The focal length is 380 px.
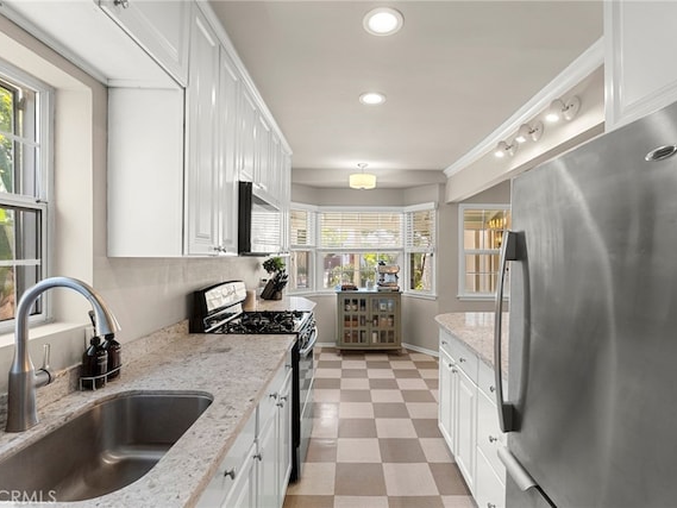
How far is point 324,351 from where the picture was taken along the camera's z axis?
544 centimetres

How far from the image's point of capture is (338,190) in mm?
5694

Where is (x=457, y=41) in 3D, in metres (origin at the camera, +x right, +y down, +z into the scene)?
(0.64, -1.14, 1.99)

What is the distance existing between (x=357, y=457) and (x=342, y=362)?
7.70 ft

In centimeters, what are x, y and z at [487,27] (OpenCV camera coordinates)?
(75, -114, 187)

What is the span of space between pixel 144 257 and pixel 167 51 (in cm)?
86

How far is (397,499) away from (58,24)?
2.61m

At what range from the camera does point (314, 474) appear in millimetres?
2414

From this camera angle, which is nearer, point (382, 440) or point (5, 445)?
point (5, 445)

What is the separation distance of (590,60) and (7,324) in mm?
2928

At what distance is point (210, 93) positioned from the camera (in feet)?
5.85

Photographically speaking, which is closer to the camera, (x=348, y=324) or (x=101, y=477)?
(x=101, y=477)

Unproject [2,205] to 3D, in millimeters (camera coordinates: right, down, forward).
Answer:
(-1091, -159, 1263)

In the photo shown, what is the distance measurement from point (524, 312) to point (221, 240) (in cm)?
146

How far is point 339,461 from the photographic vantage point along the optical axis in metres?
2.56

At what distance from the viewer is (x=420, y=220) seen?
5.53 meters

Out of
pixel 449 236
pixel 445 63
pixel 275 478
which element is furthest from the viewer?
pixel 449 236

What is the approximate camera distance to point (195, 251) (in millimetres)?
1668

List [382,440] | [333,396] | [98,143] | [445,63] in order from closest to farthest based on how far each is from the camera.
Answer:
[98,143]
[445,63]
[382,440]
[333,396]

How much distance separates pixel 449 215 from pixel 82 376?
469 centimetres

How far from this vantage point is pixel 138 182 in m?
1.56

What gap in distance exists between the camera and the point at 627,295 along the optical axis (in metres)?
0.71
